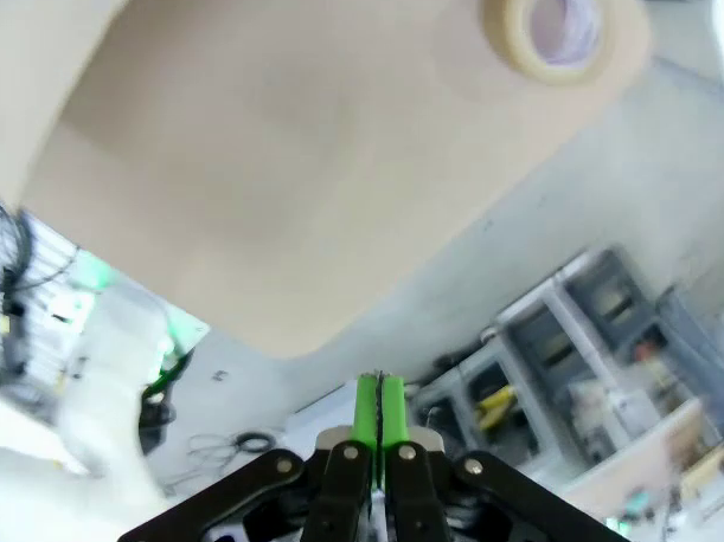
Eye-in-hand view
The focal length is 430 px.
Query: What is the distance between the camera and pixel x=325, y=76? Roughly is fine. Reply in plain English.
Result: It's about 34 centimeters away.
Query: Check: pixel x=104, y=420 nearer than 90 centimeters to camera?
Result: Yes.
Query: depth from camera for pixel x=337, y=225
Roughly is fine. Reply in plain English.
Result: 43 centimeters from the camera.
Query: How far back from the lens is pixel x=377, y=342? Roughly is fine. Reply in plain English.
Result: The camera is 171 centimeters from pixel x=377, y=342.
